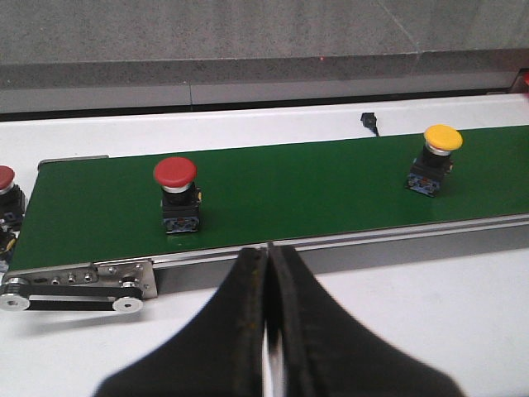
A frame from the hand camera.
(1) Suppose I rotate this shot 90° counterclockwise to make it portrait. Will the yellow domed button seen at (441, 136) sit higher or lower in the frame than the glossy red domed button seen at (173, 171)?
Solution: higher
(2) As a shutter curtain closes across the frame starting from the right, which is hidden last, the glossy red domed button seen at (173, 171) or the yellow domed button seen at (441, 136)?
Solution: the glossy red domed button
